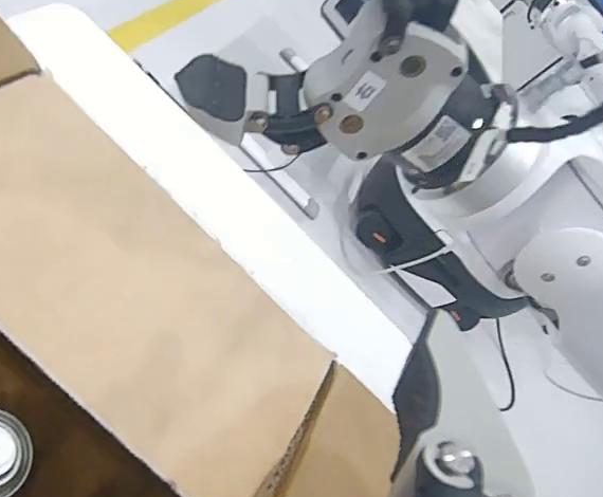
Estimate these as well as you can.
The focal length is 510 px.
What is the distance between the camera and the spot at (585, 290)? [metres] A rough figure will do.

Around 0.32 m.

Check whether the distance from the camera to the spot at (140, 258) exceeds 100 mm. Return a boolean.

True

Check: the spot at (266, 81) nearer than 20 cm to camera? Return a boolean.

False

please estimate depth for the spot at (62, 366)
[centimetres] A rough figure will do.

Around 20 cm.

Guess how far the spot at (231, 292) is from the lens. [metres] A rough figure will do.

Around 0.28 m.

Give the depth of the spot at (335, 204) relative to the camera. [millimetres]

Around 2043 mm.

